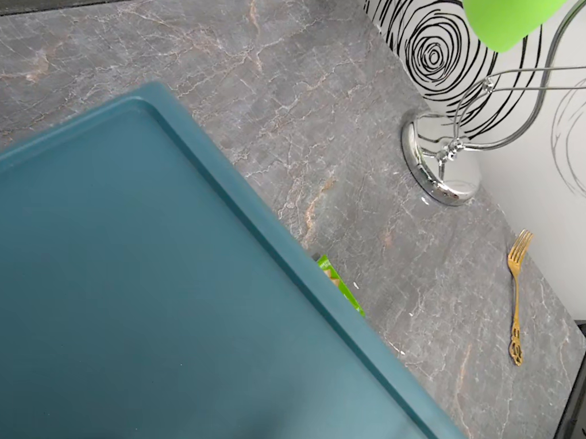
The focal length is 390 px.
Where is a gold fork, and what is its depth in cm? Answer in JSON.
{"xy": [523, 239], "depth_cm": 60.5}
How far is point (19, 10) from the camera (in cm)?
36.5
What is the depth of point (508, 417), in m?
0.488
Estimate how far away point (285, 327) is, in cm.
13.0
